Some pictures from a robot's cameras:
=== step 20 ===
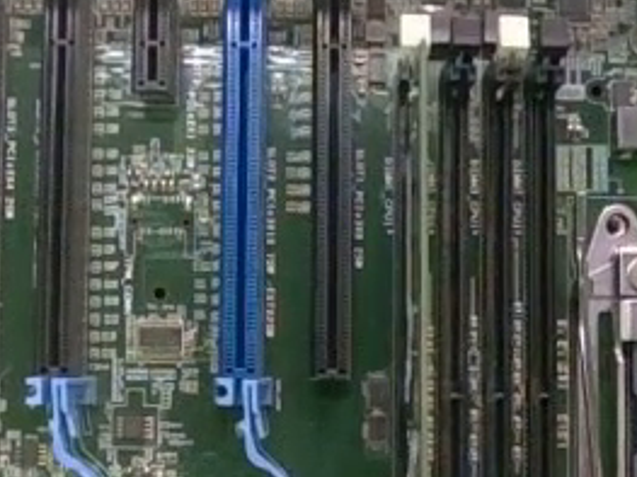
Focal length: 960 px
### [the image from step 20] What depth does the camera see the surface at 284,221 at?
225 mm

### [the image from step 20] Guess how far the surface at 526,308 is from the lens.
219 mm

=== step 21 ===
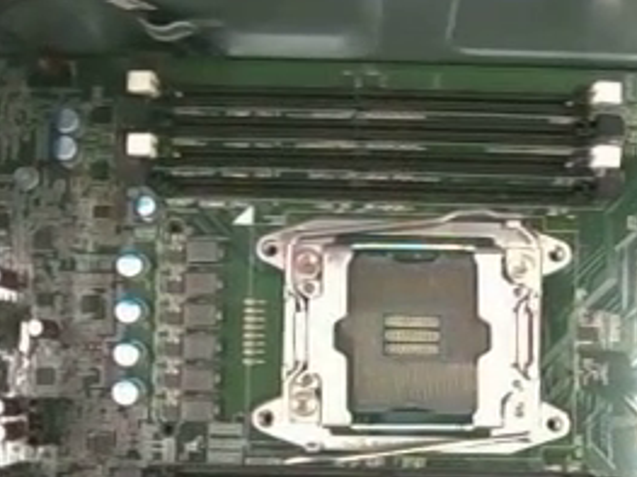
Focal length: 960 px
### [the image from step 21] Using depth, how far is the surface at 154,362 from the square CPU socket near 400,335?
82 mm

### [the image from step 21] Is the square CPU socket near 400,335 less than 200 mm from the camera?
no

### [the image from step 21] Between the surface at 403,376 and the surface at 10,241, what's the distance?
138 mm

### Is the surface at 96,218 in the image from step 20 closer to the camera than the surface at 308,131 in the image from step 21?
yes

